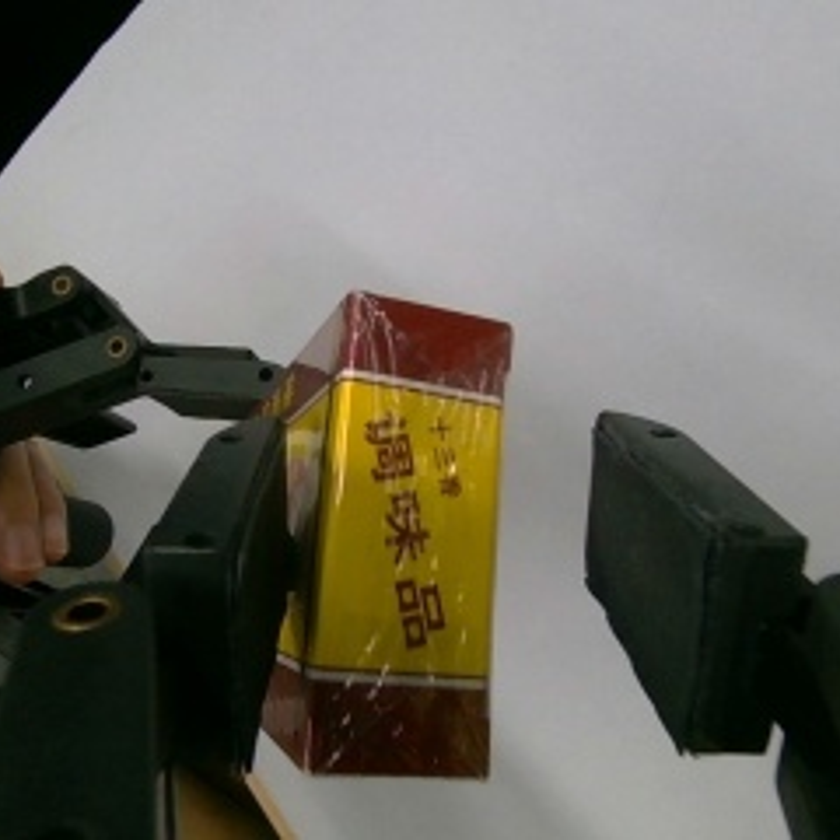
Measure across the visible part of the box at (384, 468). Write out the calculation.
Actual size ≈ 6.6 cm
Endpoints: (368, 771), (393, 299)
Size in the image = sqrt((393 - 368)^2 + (771 - 299)^2) = 473 px
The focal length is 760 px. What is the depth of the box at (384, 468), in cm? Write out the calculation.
Depth = focal length * actual size / size in the image = 760 * 6.6 / 473 = 10.6 cm
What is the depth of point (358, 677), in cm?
10.3
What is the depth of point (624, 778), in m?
0.238
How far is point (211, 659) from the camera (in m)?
0.069
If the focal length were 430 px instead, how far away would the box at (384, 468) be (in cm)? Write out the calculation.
Depth = focal length * actual size / size in the image = 430 * 6.6 / 473 = 6.0 cm
